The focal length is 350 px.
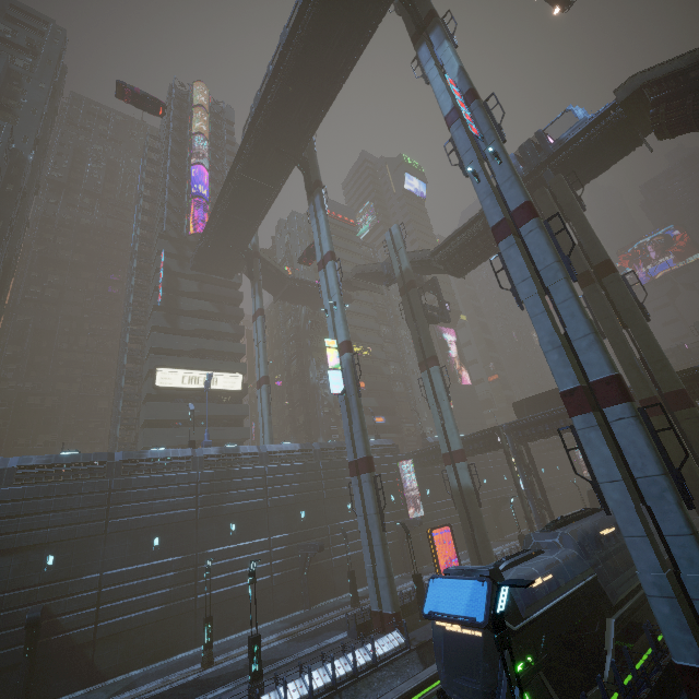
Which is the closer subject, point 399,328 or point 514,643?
point 514,643

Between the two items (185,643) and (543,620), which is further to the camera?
(185,643)

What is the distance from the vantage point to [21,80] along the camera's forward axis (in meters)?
50.2

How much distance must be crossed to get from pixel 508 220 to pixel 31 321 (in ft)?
245

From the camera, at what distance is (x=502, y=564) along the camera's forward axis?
511 inches

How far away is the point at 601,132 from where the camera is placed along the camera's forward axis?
25906 millimetres

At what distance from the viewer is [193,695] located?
17.6m

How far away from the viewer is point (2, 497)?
873 inches

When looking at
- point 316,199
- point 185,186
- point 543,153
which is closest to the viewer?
point 543,153

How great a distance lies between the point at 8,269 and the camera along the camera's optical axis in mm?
44781

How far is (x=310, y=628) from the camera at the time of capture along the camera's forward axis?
2448 centimetres

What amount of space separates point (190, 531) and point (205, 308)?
30.5m

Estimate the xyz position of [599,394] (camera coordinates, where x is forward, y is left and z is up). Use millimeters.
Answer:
(13492, -9634, -1750)

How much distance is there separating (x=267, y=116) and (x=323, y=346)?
33.7 metres

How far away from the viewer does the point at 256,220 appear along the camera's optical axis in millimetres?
43500

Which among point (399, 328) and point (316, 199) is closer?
point (316, 199)

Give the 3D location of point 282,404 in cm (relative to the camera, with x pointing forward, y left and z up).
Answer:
(6203, 1192, -979)

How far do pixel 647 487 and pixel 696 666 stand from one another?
5.11m

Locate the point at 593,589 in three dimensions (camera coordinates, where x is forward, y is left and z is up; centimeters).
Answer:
(1360, -950, -933)

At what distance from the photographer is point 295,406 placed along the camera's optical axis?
55531mm

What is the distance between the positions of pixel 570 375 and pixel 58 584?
31.6 meters

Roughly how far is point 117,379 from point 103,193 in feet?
174

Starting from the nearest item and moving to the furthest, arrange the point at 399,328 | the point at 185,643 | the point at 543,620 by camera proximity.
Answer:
the point at 543,620 < the point at 185,643 < the point at 399,328
